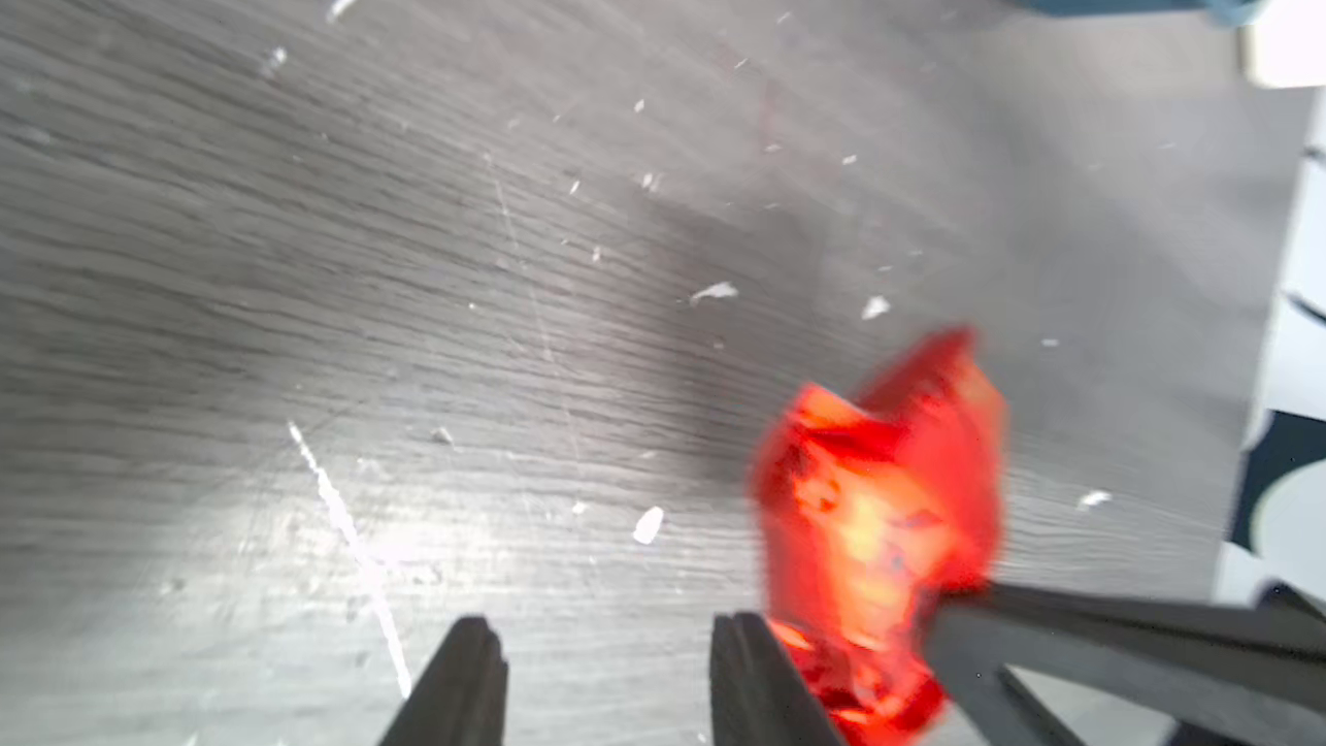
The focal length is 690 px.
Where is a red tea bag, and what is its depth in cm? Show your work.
Position in the image: (876, 472)
Edge pixels: (765, 545), (995, 555)
Apparent span = sqrt((995 - 765)**2 + (555 - 545)**2) = 230 px
Actual span ~ 4.9 cm
Distance from the camera = focal length * actual span / apparent span = 690 * 4.9 / 230 = 14.7 cm
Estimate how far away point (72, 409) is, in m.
0.110
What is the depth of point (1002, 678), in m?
0.141
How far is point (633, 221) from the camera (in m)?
0.171
